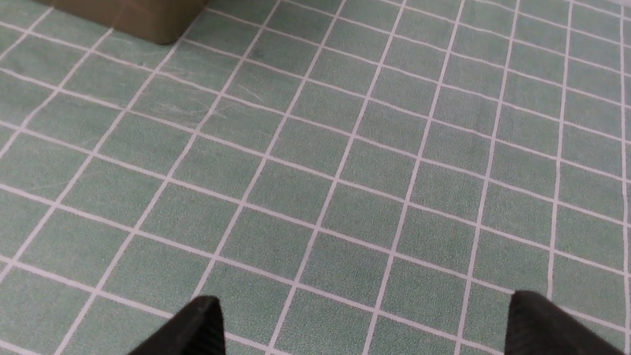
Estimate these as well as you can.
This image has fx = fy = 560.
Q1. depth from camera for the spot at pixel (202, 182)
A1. ~0.351 metres.

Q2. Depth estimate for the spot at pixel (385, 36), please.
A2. ~0.457 metres.

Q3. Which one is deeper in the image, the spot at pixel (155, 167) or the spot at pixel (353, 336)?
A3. The spot at pixel (155, 167).

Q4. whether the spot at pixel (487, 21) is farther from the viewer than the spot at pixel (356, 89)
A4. Yes.

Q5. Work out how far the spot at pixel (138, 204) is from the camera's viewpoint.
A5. ~0.336 metres.

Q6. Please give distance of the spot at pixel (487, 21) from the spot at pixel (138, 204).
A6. ~0.331 metres.

